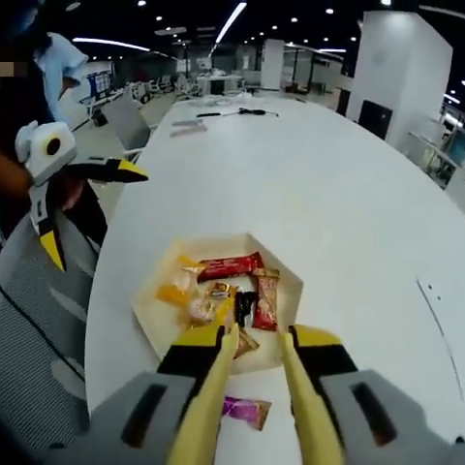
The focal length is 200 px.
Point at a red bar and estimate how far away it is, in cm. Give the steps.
Location: (230, 264)
Edge pixels: (203, 270), (261, 262)
Size in the image = sqrt((261 - 203)**2 + (270 - 262)**2) = 59 px
Actual size ~ 8.3 cm
Depth = focal length * actual size / size in the image = 200 * 8.3 / 59 = 28.1 cm
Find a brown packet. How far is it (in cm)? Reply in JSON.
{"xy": [244, 342], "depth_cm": 20.8}
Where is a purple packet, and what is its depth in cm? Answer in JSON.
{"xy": [244, 412], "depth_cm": 15.3}
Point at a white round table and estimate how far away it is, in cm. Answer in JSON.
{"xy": [358, 214], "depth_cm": 41.1}
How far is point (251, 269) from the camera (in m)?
0.277
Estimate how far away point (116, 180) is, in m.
0.228
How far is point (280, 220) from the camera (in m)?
0.376
